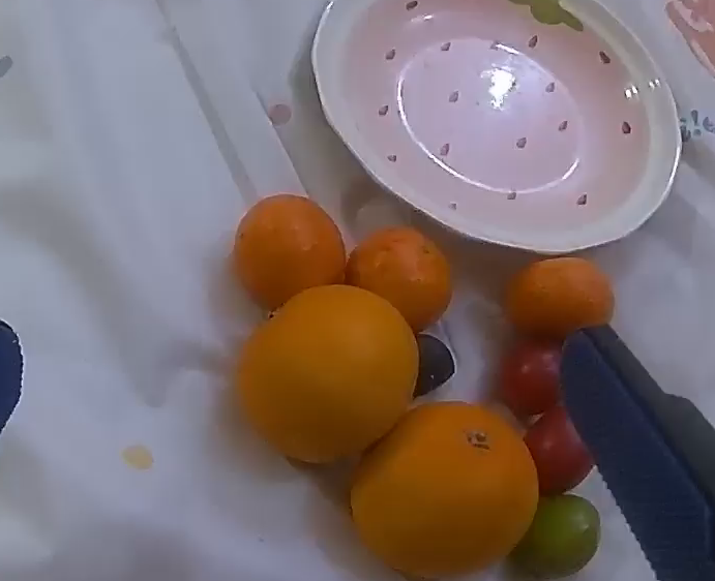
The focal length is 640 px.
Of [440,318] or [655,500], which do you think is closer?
[655,500]

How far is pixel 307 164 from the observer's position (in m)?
0.278

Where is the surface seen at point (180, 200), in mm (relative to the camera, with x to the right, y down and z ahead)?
(-72, -36, 253)

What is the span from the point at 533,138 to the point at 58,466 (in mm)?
268

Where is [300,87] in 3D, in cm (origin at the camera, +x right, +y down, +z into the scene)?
(-2.7, -9.7, 29.2)

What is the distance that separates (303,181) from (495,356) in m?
0.111

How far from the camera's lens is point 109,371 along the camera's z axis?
214 millimetres

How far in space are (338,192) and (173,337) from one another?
0.322ft

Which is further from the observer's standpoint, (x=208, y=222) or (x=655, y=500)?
(x=208, y=222)

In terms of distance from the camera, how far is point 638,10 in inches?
14.01

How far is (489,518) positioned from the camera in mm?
189

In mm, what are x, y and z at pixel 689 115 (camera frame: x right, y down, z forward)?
(193, -89, 321)

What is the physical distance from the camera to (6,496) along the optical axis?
0.587ft

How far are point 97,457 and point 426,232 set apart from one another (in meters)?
0.164

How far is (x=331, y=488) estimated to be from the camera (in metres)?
0.218

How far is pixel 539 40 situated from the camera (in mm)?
346

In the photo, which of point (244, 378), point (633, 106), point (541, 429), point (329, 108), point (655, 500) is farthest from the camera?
point (633, 106)

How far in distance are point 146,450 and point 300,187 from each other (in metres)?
0.130

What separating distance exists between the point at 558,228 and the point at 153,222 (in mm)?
177

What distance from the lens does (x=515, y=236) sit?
0.266 meters

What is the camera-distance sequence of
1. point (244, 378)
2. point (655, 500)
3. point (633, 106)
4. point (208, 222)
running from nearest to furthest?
point (655, 500), point (244, 378), point (208, 222), point (633, 106)

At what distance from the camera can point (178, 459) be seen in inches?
8.13

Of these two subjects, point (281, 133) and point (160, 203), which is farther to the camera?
point (281, 133)
